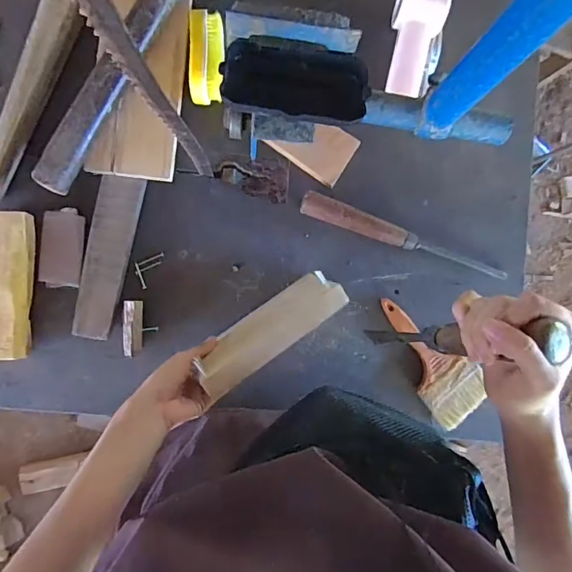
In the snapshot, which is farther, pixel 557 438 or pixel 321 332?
pixel 321 332

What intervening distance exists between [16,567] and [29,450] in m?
1.092

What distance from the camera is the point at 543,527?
1.158 feet

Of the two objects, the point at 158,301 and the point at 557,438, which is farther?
the point at 158,301

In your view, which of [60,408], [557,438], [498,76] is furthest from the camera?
[60,408]

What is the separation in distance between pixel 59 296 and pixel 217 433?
270mm

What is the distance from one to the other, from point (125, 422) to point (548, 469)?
369 mm

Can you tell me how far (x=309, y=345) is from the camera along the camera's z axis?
60.4 cm

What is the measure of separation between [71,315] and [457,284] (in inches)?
20.45

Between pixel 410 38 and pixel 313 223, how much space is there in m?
0.278

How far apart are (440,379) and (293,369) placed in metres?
0.197

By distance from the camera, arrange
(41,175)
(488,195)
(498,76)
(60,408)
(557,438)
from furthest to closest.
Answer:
(488,195) > (60,408) > (41,175) > (557,438) > (498,76)

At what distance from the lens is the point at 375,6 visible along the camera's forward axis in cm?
65.3

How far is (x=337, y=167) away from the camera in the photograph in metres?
0.612

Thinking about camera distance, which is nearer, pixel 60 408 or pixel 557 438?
pixel 557 438

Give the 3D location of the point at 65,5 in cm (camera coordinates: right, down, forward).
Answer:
(-27.5, -35.0, 56.7)

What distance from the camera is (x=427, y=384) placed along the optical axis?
0.609 meters

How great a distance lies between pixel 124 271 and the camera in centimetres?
57.4

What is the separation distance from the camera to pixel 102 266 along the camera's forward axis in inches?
22.43

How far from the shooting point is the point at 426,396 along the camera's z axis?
2.000 feet

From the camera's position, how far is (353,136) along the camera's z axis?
61.6 cm

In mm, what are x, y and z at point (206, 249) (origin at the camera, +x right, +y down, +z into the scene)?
(-104, -48, 595)

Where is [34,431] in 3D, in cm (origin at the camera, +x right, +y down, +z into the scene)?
(-72.4, 41.9, 130.7)
